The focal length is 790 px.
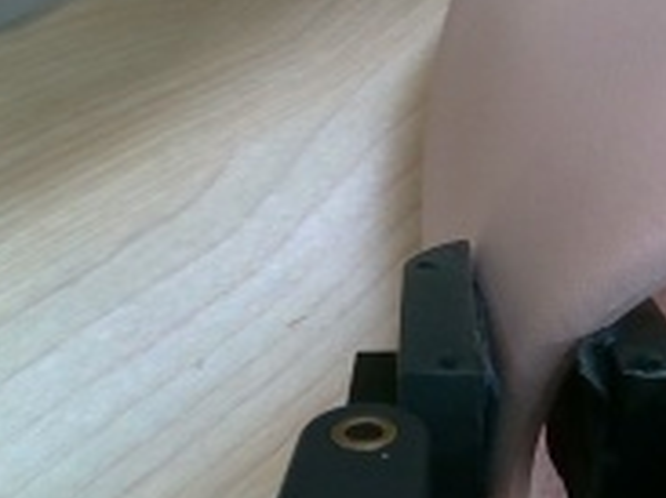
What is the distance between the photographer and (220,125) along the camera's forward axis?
0.17 metres

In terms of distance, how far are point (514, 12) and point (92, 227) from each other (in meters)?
0.09

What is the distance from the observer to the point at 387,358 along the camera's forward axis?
0.10 m

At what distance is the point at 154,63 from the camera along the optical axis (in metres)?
0.17

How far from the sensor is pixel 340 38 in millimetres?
179

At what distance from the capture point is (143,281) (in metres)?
0.15

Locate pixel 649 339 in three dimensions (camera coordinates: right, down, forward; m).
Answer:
(0.034, 0.010, 0.080)

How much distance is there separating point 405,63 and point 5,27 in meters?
0.08

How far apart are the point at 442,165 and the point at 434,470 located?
2.80 inches

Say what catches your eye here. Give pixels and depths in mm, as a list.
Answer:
- pink wall [518,412]: 87 mm

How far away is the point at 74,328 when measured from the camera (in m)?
0.15

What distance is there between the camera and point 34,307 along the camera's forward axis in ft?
0.49

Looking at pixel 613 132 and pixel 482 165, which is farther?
pixel 482 165

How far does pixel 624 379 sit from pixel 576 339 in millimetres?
10

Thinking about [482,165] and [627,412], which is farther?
[482,165]

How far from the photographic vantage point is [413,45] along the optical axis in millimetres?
180

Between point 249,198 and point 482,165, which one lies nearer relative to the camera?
point 482,165

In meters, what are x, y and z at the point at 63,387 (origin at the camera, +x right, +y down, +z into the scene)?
(-0.048, 0.025, 0.147)
